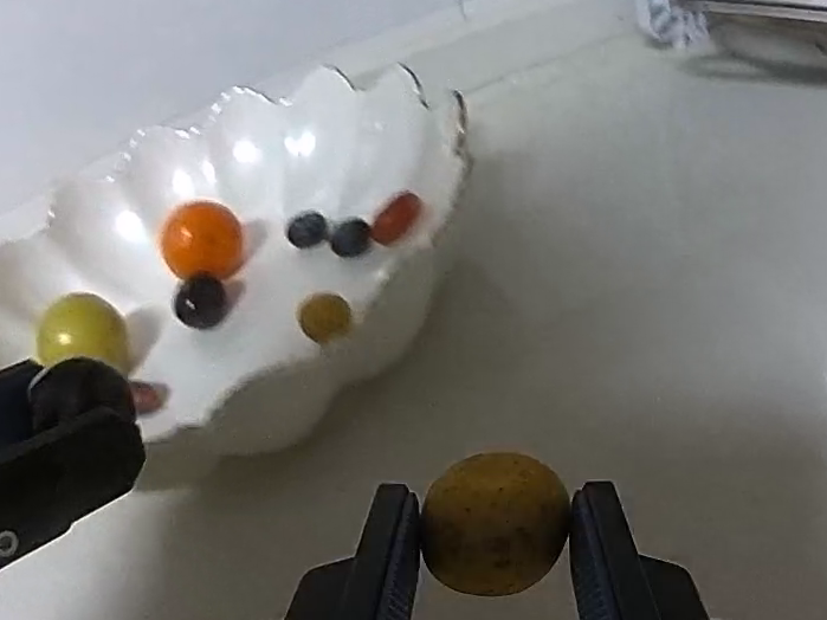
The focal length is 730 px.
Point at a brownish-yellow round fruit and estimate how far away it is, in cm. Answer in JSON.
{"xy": [492, 510], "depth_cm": 11.8}
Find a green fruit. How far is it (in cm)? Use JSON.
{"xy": [78, 329], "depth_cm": 31.0}
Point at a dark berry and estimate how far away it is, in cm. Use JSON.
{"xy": [202, 297], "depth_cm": 33.9}
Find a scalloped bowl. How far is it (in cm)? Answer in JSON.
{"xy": [249, 382], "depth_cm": 21.1}
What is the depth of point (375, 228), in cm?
35.7
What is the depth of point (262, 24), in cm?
43.5
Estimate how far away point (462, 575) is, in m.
0.119
